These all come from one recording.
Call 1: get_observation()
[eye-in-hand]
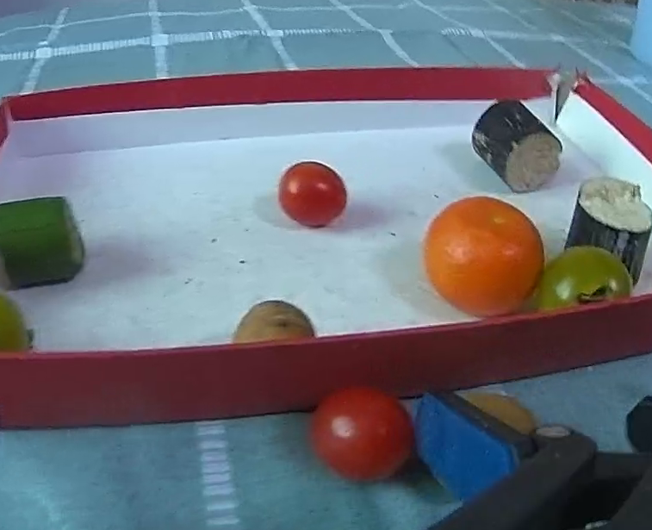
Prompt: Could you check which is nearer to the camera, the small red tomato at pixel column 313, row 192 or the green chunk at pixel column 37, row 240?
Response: green chunk

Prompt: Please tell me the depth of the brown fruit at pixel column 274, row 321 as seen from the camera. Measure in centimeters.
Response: 17.8

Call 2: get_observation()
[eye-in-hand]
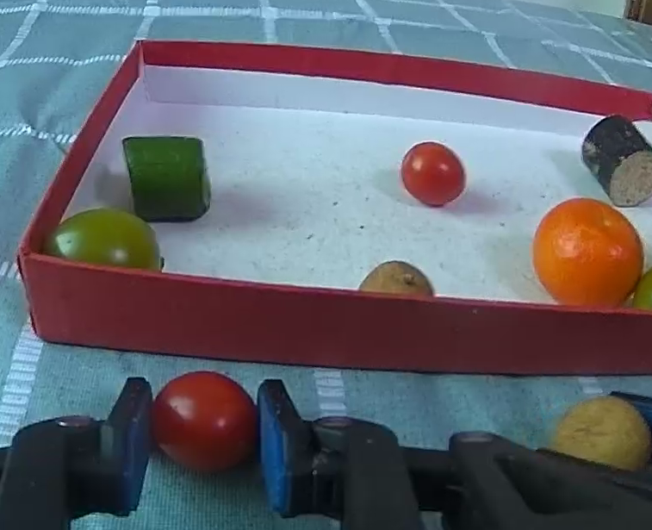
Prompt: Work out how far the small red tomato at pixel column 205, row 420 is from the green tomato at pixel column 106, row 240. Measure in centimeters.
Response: 6.4

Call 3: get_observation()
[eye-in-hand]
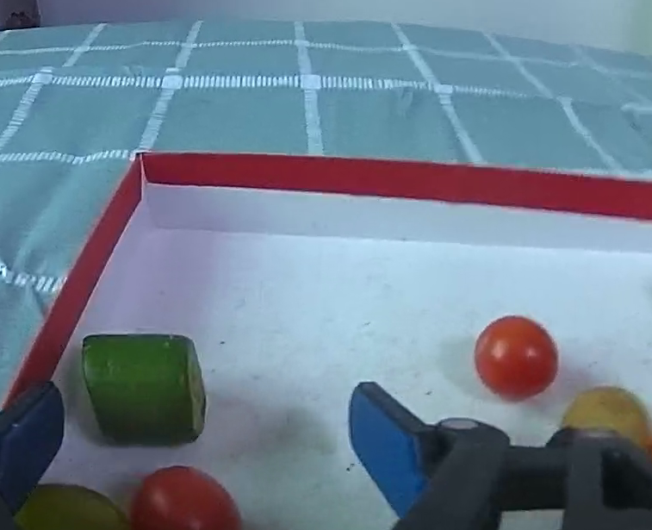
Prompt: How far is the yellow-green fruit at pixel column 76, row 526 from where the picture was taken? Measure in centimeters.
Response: 11.7

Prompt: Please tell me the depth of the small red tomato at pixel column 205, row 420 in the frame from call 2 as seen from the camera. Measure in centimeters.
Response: 13.8

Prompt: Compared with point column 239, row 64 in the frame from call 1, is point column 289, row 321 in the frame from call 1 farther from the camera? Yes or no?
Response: No

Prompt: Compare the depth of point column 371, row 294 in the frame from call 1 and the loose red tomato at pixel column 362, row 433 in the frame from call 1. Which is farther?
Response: point column 371, row 294 in the frame from call 1

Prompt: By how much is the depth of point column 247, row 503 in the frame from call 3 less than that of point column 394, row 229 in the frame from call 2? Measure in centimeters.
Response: 9.0

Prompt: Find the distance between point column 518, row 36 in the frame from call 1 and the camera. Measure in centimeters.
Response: 53.4

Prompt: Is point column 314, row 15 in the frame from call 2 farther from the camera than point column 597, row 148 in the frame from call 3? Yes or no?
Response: Yes

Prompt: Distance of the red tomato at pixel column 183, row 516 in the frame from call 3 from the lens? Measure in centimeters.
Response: 13.1

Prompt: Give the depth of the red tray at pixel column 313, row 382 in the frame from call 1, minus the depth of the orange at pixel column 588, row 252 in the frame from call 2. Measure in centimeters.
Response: -3.8

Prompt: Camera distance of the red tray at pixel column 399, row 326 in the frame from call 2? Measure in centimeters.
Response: 17.4

